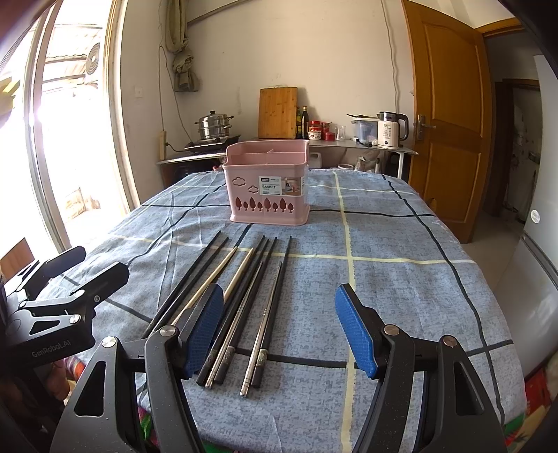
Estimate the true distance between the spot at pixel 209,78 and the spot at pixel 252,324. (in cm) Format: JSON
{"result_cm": 199.5}
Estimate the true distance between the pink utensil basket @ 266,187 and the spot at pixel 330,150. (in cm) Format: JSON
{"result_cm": 143.2}
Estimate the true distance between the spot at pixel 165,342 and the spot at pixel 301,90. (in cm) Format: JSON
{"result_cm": 180.4}
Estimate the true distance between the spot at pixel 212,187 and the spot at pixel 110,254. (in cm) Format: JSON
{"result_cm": 35.5}
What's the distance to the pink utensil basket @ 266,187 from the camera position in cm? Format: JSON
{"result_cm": 35.7}
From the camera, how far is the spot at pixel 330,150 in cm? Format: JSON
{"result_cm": 158.4}
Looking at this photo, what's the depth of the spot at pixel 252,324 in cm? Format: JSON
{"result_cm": 20.3}
